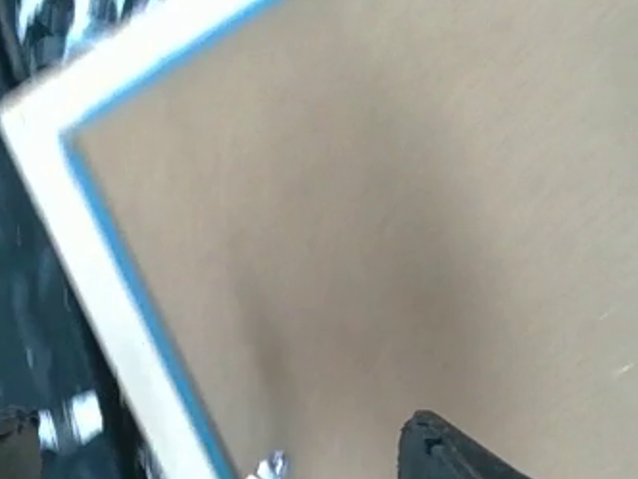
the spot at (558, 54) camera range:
21.7 cm
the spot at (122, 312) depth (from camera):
23.0 cm
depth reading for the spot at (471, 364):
21.8 cm
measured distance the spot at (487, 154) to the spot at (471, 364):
5.4 cm
